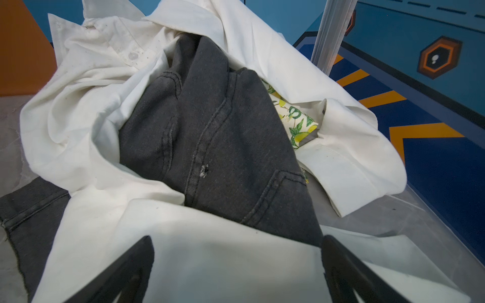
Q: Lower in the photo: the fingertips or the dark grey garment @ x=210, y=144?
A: In the photo, the fingertips appear lower than the dark grey garment @ x=210, y=144.
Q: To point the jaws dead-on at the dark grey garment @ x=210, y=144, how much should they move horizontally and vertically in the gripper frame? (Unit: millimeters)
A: Move the gripper 18 mm left and 33 mm up.
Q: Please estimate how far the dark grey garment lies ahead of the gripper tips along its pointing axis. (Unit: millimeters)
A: Looks like 50 mm.
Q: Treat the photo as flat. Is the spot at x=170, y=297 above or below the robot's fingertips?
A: In the photo, the spot at x=170, y=297 is below the robot's fingertips.
